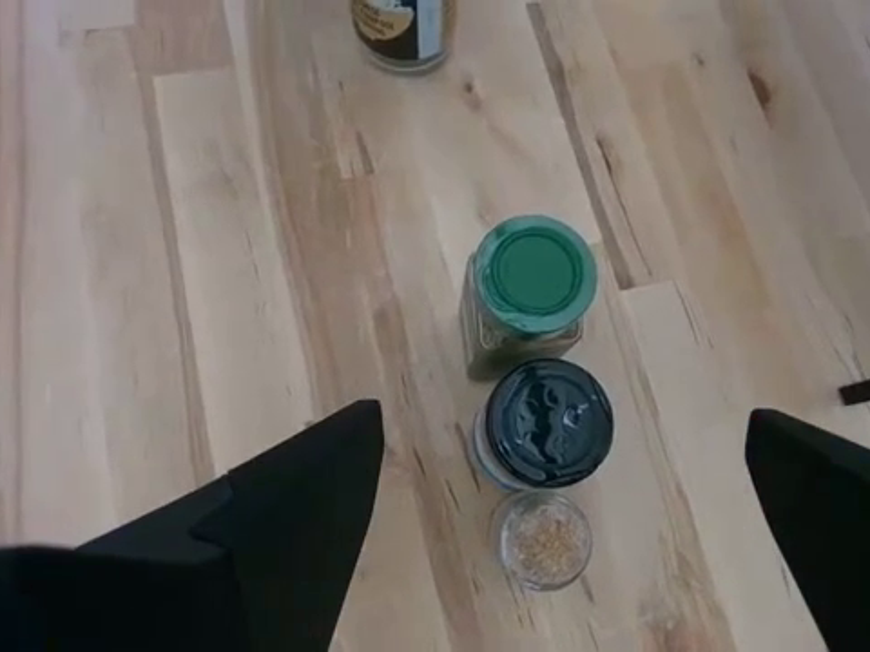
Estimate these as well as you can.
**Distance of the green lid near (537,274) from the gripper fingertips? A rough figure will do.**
0.11 m

